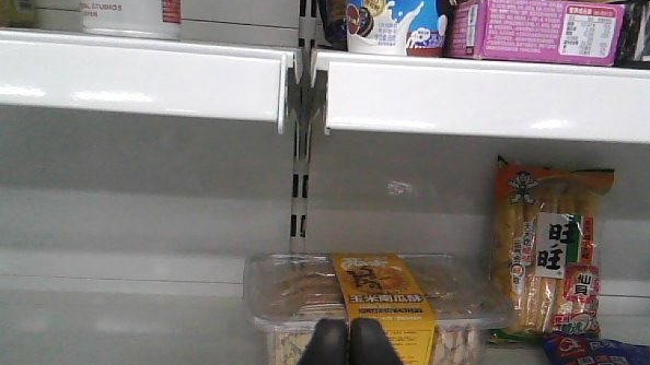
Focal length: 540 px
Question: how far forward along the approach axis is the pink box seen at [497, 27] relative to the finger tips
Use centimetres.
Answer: 23.2 centimetres

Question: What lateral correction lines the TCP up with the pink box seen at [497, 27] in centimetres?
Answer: Right 8.6 centimetres

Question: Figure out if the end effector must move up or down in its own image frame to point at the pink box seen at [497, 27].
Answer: Up

